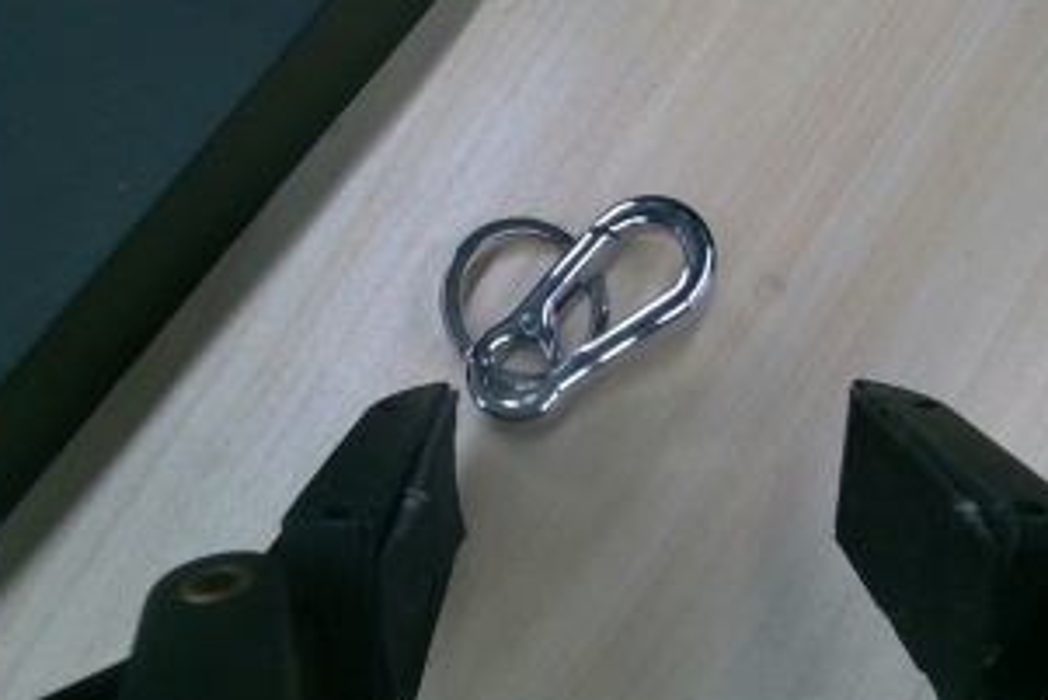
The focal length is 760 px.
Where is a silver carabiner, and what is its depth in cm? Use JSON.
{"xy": [513, 395], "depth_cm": 12.6}
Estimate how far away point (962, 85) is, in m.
0.152
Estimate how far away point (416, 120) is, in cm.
13.7
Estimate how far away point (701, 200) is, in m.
0.142
